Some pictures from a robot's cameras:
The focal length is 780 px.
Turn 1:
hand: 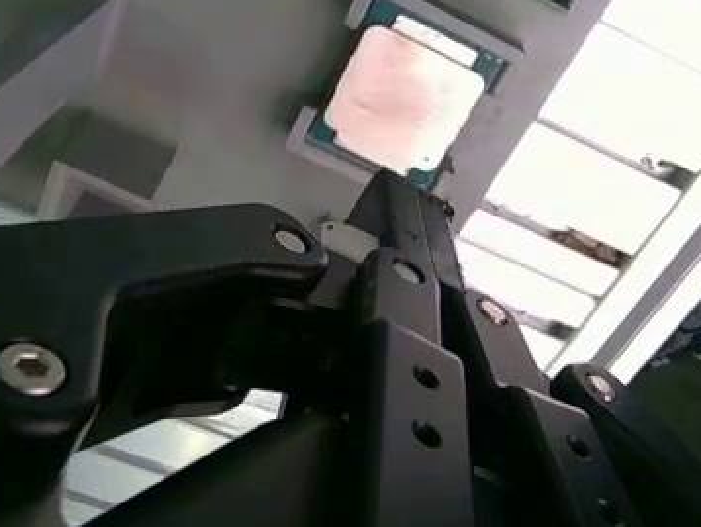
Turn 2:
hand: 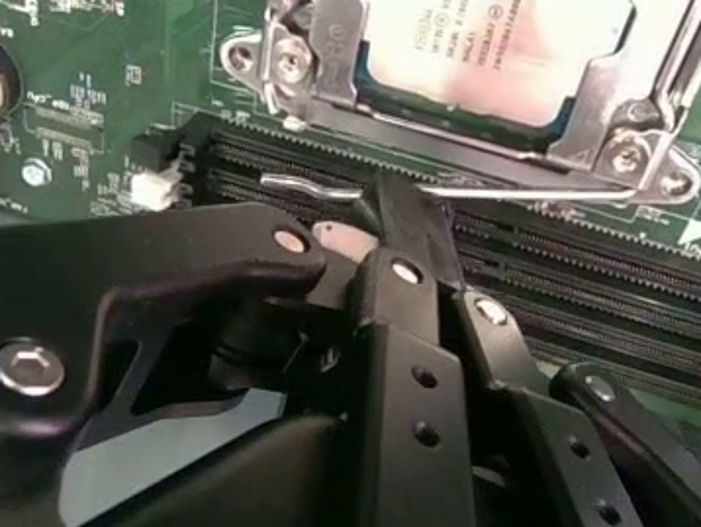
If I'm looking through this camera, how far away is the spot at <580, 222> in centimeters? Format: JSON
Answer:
{"result_cm": 17.1}
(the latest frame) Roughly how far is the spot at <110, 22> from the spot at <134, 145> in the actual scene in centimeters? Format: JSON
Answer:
{"result_cm": 3.0}
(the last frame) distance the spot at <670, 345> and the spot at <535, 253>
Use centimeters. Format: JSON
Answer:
{"result_cm": 3.9}
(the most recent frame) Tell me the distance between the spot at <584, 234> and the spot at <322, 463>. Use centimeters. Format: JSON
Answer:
{"result_cm": 10.6}
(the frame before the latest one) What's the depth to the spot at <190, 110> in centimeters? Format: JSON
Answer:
{"result_cm": 27.3}
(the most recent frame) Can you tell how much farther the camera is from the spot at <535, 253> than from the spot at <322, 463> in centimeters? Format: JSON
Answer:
{"result_cm": 9.1}
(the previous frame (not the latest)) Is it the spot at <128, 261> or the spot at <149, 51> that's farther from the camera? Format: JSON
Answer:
{"result": "spot at <149, 51>"}
